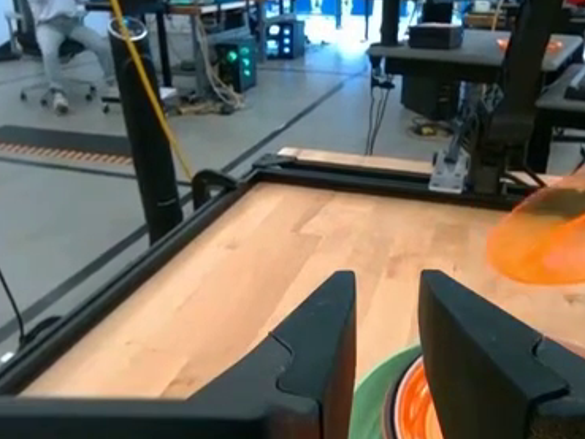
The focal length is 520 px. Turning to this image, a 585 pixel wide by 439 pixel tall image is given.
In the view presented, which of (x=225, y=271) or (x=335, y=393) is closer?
(x=335, y=393)

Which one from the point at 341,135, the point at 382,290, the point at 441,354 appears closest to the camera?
the point at 441,354

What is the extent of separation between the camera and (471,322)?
0.253ft

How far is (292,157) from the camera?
0.947m

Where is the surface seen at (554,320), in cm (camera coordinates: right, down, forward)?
(27.5, 10.7, 51.7)

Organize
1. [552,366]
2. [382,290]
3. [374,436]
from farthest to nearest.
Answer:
[382,290]
[374,436]
[552,366]

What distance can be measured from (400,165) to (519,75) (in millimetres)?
333

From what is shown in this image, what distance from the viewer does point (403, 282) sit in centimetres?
59.1

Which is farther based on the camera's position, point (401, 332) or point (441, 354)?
point (401, 332)

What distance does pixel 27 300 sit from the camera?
2132 mm

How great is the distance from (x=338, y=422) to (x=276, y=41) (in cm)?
627.1

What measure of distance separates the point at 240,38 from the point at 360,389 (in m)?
5.105

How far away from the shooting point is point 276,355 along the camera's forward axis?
0.230 feet

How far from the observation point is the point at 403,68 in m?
1.294

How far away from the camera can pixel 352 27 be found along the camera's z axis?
5.838m

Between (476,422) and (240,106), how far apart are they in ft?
15.716

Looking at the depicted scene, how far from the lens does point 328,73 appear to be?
5.671 metres

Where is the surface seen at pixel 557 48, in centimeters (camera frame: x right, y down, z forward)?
(74.7, -48.3, 137.3)

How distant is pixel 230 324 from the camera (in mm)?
535

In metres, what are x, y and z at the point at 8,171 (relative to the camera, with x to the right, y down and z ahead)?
(-1.797, -0.304, 3.426)

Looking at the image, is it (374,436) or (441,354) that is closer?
(441,354)

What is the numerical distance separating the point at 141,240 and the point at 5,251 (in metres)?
0.608

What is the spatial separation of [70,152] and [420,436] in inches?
149.77
